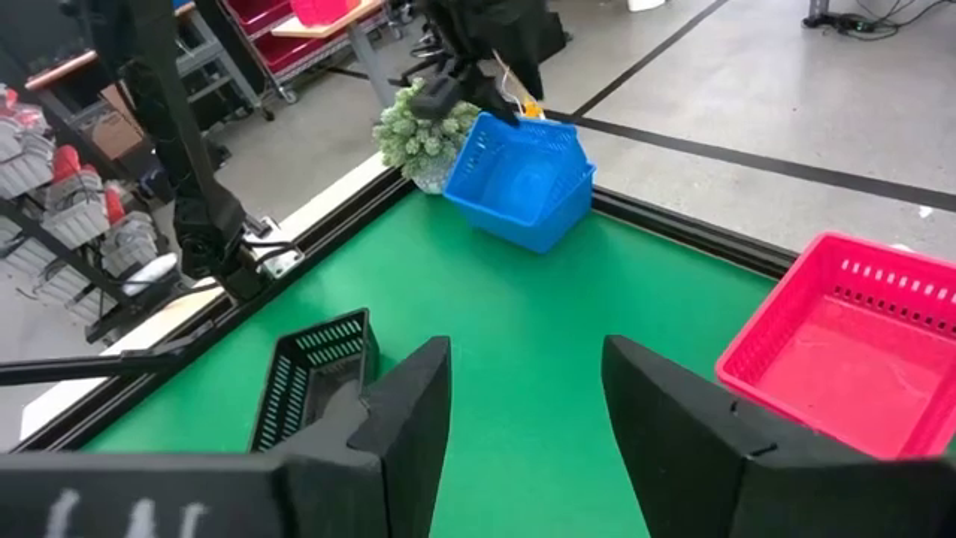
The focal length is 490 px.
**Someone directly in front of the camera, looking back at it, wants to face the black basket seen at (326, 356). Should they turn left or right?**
Right.

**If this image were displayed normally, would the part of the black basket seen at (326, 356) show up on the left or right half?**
Left.

